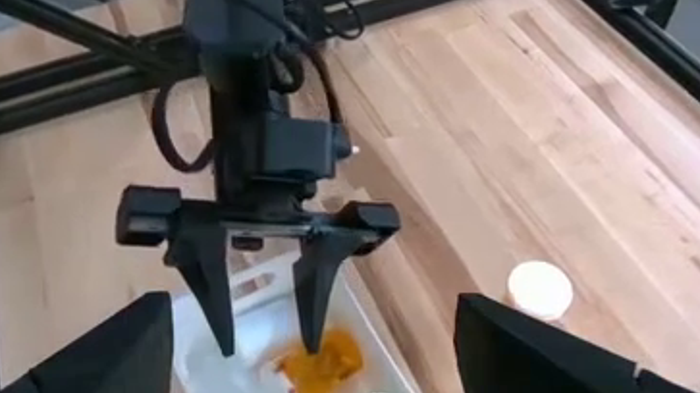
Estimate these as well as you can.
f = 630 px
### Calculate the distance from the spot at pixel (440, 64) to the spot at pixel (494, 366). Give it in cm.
Just about 66.7 cm.

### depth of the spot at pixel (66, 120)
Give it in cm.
It's 66.7 cm away.

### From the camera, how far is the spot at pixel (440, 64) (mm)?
732 mm, roughly.

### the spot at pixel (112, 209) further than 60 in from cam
No.

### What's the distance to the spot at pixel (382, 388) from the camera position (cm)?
It's about 49.6 cm away.

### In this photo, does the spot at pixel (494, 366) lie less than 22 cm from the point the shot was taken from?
Yes.

